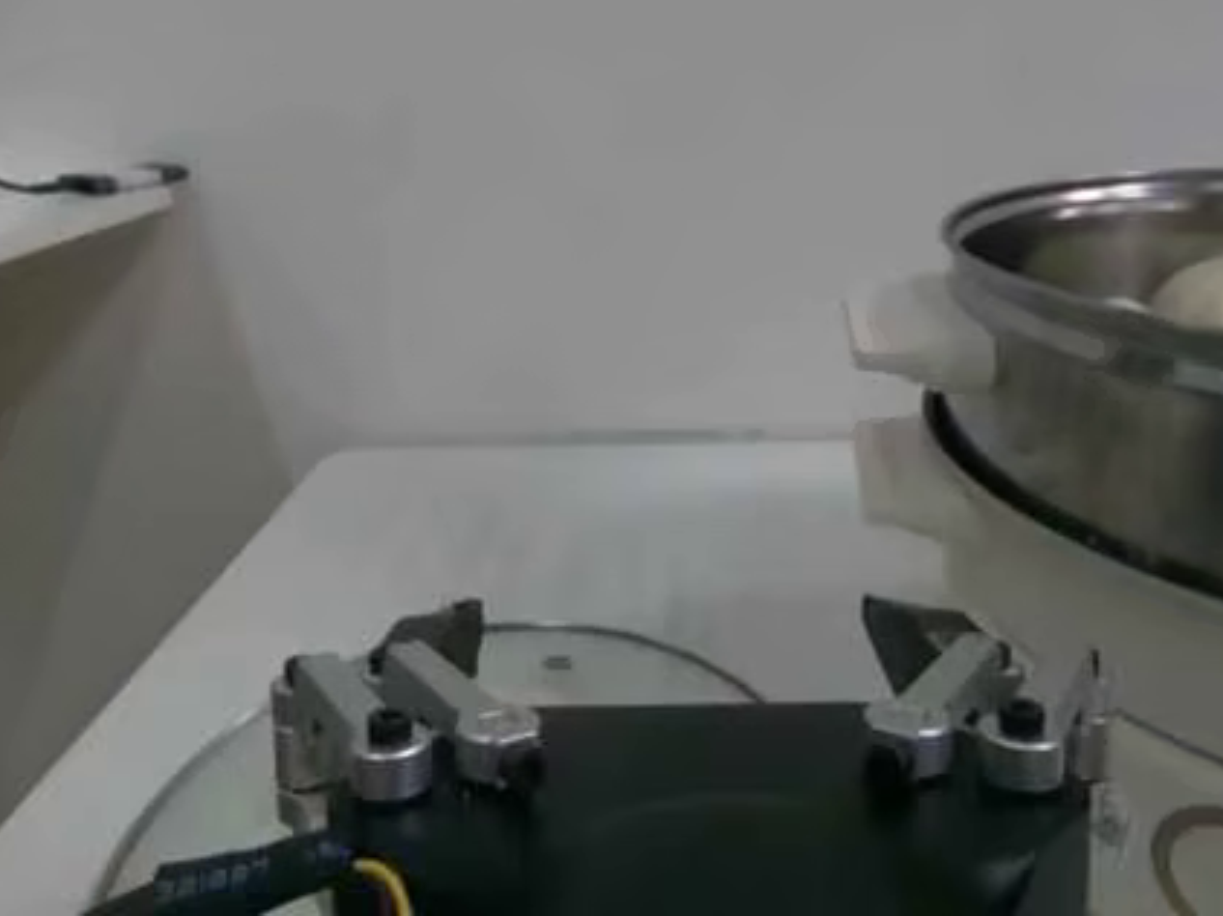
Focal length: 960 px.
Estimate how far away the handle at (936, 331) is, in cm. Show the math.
Actual size ≈ 4.8 cm
Edge pixels: (847, 331), (986, 331)
Size in the image = 986 − 847 = 139 px
Distance from the camera = focal length × actual size ÷ size in the image = 960 × 4.8 ÷ 139 = 33.2 cm
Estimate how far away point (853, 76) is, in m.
0.63
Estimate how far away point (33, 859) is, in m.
0.38
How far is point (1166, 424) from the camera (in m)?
0.25
